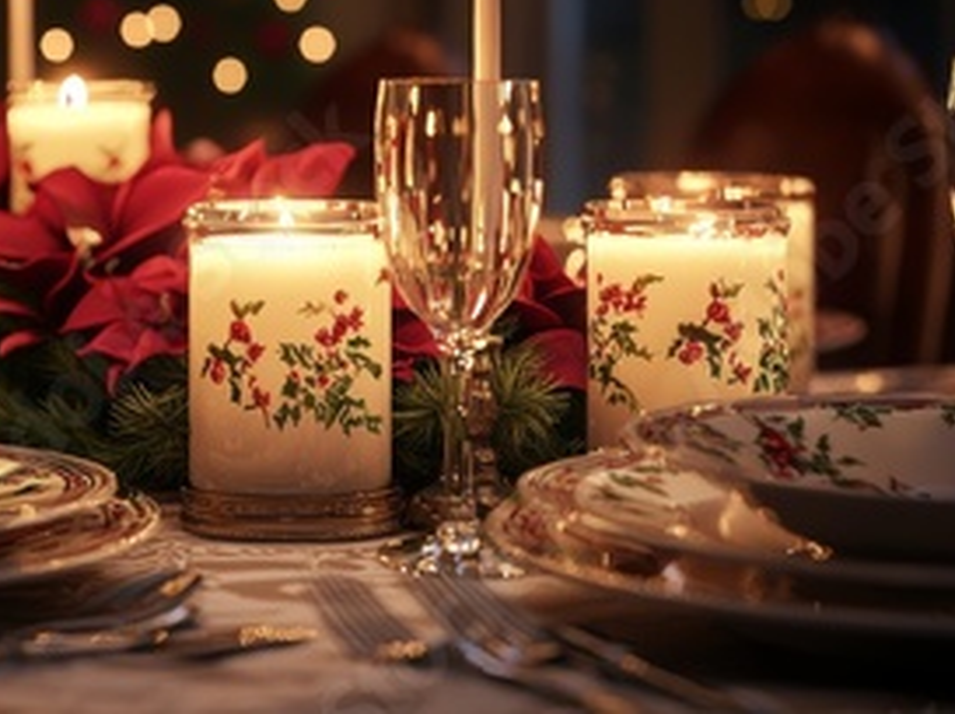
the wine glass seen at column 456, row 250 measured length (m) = 0.19
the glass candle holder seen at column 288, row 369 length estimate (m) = 0.14
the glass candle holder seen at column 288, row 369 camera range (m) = 1.72
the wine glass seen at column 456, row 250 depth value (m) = 1.63
